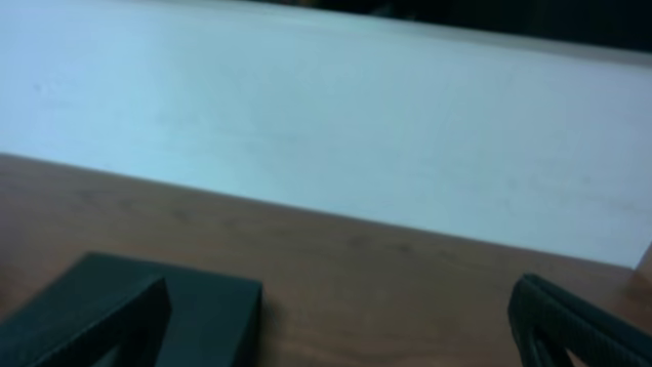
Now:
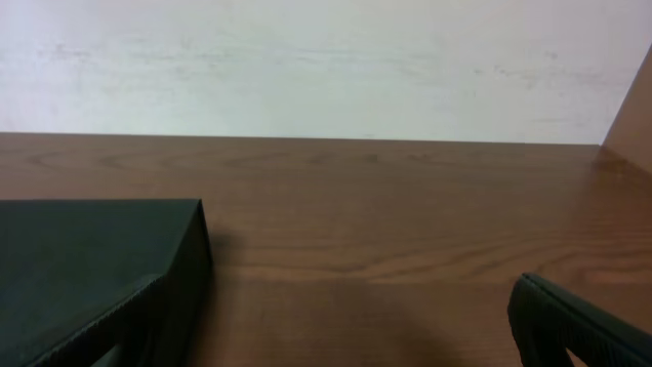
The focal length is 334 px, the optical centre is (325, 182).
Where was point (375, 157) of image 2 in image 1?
[408, 247]
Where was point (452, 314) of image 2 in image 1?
out of view
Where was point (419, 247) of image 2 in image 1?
[437, 350]
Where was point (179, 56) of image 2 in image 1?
[254, 135]
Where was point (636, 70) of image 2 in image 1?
out of view
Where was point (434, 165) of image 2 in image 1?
[461, 265]
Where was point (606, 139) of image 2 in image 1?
[640, 265]
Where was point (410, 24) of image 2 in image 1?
[455, 137]
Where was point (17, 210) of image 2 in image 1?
[129, 268]
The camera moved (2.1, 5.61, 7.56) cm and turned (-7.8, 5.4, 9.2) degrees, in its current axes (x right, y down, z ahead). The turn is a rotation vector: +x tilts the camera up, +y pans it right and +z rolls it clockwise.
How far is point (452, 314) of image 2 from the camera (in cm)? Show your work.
Match in image 1: out of view, so can't triangulate
Estimated depth ≈ 29.4 cm
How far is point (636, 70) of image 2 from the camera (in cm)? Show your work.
Match in image 1: out of view, so can't triangulate
Estimated depth ≈ 56.4 cm
